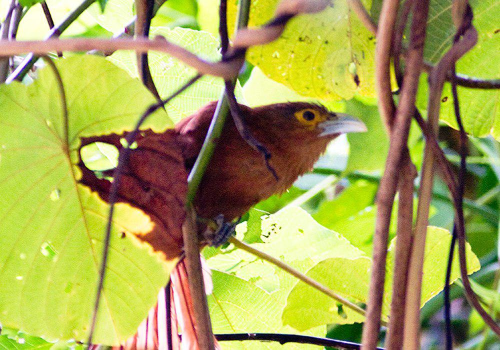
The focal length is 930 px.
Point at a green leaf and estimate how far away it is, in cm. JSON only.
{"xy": [358, 280], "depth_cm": 59.9}
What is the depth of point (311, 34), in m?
0.602
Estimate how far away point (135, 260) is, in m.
0.500
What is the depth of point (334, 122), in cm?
79.7
